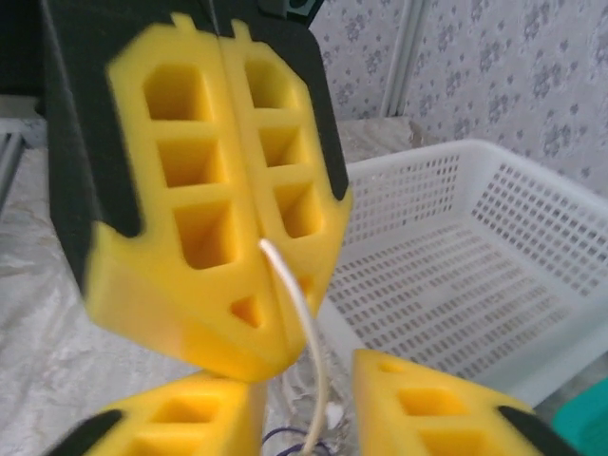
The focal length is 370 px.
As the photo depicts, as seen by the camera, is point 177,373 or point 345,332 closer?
point 345,332

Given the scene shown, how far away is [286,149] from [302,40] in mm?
26

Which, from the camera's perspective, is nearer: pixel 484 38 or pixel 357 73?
pixel 484 38

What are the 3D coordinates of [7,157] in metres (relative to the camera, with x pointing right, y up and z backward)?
(-0.449, 0.107, -0.552)

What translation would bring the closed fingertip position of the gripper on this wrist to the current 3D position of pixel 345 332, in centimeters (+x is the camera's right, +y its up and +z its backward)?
(2.5, -3.2, -14.6)

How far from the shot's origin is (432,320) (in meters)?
0.374

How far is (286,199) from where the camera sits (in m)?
0.076

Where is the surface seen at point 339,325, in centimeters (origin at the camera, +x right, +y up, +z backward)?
(2.2, -6.4, -24.3)

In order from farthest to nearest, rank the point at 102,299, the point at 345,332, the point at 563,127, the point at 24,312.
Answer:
1. the point at 563,127
2. the point at 24,312
3. the point at 345,332
4. the point at 102,299

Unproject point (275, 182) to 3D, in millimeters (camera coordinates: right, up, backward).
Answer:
(-6, 9, -71)

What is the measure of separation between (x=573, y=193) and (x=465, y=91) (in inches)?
13.04

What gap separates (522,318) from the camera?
38.6 cm

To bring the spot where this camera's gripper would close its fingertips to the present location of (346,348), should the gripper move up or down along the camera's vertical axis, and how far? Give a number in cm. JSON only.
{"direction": "down", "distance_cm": 3.9}

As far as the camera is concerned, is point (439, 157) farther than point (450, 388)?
Yes

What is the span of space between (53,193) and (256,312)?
4.5cm

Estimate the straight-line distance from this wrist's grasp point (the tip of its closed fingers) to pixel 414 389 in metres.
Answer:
0.030

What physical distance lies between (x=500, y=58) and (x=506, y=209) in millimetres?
281

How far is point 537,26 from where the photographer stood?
1.719 feet

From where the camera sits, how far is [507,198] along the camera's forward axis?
1.518 feet

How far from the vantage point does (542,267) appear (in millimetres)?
434

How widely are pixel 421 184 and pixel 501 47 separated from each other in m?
0.312

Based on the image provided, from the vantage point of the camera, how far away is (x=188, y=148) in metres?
0.063

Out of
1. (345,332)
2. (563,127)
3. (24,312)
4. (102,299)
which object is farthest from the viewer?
(563,127)

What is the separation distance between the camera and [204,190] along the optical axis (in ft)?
0.203

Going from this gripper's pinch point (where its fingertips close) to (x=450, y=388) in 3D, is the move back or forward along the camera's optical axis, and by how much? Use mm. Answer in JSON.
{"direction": "back", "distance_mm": 24}

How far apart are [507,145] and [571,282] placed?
275 mm

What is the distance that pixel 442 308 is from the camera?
1.274 ft
